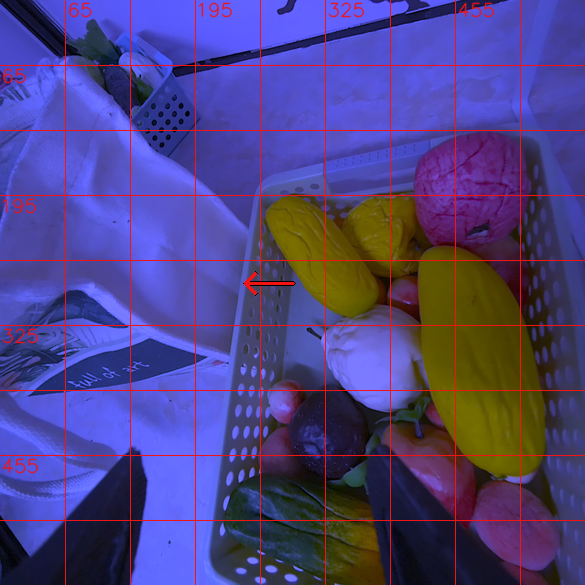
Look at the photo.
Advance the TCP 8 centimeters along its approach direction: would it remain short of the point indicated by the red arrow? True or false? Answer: True.
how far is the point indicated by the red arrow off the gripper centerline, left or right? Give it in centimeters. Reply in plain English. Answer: Lining my fingers up with the point indicated by the red arrow takes a sideways move of 0.5 centimeters left.
